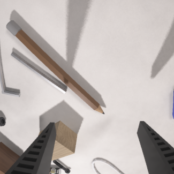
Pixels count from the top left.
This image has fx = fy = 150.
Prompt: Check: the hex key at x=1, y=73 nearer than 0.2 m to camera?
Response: yes

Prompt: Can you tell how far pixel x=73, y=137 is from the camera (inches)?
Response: 6.6 in

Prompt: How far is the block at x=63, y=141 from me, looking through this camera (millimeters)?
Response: 152 mm

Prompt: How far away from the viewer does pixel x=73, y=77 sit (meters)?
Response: 0.135 m

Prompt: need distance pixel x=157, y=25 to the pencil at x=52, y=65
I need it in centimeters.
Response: 9.4 cm

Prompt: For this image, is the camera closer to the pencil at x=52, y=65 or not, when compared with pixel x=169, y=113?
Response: yes

